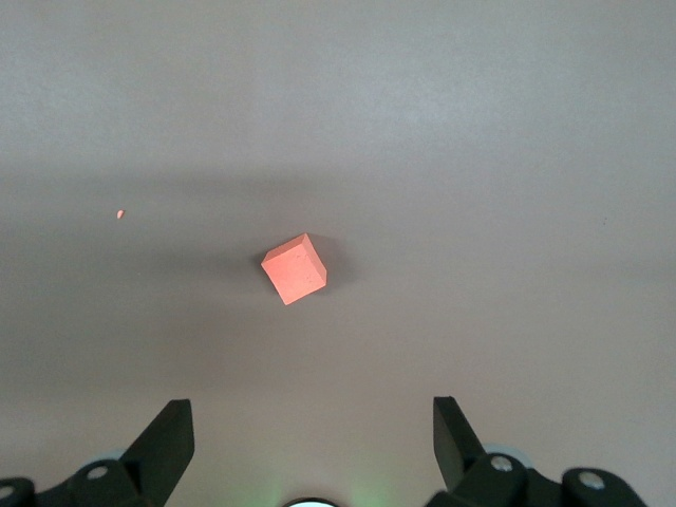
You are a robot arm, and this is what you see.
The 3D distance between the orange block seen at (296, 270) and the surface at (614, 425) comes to 0.549 m.
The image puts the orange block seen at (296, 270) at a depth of 0.511 m.
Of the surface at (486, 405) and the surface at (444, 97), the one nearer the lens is the surface at (444, 97).
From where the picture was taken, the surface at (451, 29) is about 0.483 m away.
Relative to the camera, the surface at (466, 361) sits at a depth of 0.602 m.
